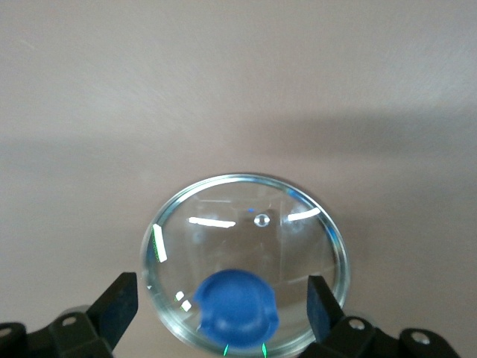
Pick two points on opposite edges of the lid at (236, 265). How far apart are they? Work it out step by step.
Physical size ~ 17.4 cm
Edge pixels: (144, 265), (348, 265)
Size in pixels = 348 - 144 = 204 px
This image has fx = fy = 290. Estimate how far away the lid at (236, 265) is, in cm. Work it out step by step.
Distance from the camera = focal length * physical size / size in pixels = 290 * 17.4 / 204 = 24.7 cm
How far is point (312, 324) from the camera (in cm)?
13.9
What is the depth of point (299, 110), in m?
0.21
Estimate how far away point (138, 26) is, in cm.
21.1
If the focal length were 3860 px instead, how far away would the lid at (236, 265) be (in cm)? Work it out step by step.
Distance from the camera = focal length * physical size / size in pixels = 3860 * 17.4 / 204 = 329.2 cm
